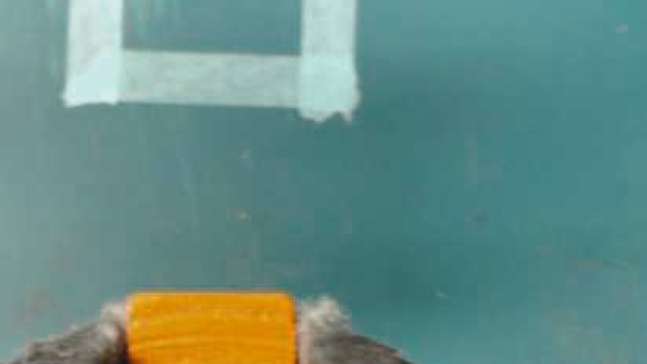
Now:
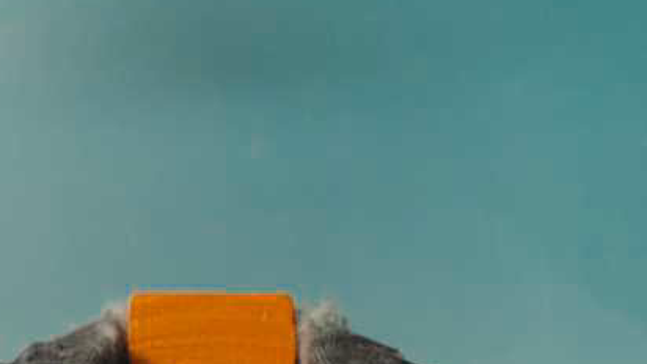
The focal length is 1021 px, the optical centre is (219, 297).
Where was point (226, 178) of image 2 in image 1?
out of view
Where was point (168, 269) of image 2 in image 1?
out of view
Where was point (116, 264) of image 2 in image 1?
out of view
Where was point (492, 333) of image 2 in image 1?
out of view
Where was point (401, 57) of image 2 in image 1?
out of view
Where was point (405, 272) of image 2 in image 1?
out of view
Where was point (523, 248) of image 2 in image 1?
out of view
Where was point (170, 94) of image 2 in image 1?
out of view
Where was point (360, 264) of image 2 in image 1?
out of view
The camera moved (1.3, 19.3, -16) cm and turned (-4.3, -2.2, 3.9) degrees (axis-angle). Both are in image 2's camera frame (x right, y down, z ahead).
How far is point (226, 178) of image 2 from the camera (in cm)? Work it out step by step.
In image 1: out of view, so can't triangulate
Estimated depth ~ 37.3 cm
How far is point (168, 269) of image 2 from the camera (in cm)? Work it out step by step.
In image 1: out of view, so can't triangulate
Estimated depth ~ 37.2 cm
